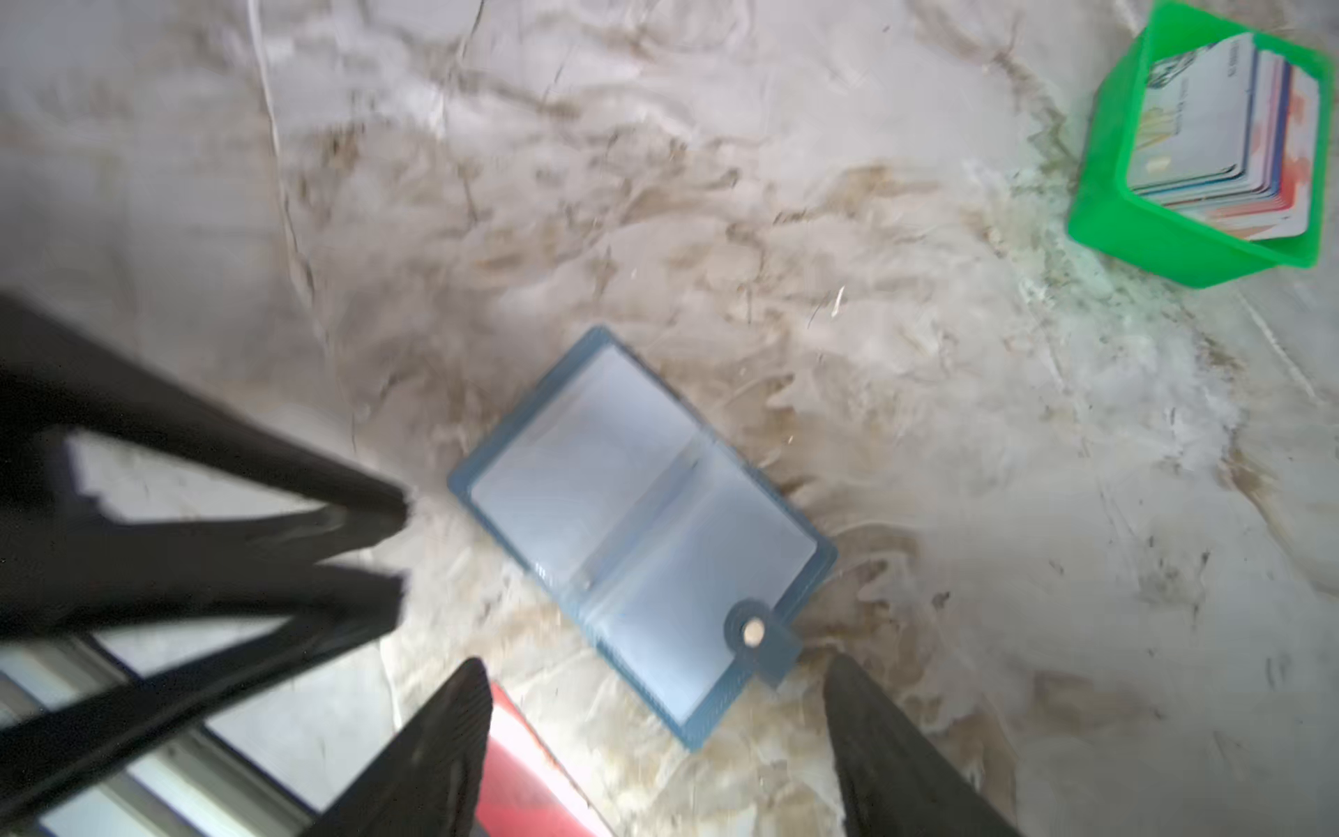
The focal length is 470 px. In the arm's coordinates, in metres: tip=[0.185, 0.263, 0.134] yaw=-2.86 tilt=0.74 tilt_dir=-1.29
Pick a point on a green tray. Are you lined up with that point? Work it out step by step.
Green tray: at (1123, 224)
Spot straight below the gripper: (662, 615)
Offset right in the image ≈ 0.239 m
Offset up in the image ≈ 0.181 m
Image right, in the arm's axes = (cos(yaw), sin(yaw)) = (cos(-2.86), sin(-2.86)) = (-0.961, -0.278)
Image up, in the arm's axes = (-sin(yaw), cos(yaw)) = (0.278, -0.961)
Move = offset right × image right + offset up × image up = 0.239 × (-0.961, -0.278) + 0.181 × (0.278, -0.961) = (-0.179, -0.240) m
Target = tip + move = (0.185, 0.263) + (-0.179, -0.240) = (0.006, 0.023) m
Length of the move = √((-0.179)² + (-0.240)²) = 0.299 m
Lined up (within 0.02 m)? 0.299 ≥ 0.02, so no
